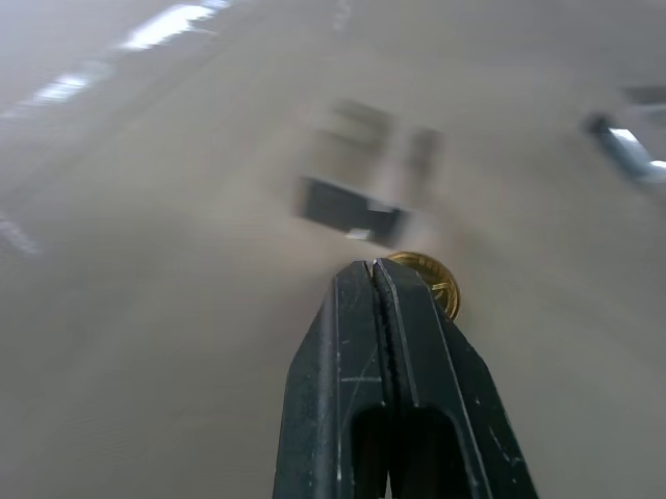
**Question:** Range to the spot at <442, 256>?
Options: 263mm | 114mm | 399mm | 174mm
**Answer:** 114mm

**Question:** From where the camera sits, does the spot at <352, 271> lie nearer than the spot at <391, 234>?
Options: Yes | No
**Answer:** Yes

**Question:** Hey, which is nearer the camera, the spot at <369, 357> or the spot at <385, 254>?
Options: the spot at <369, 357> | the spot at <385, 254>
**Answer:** the spot at <369, 357>

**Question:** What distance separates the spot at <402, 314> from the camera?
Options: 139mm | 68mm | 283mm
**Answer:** 68mm

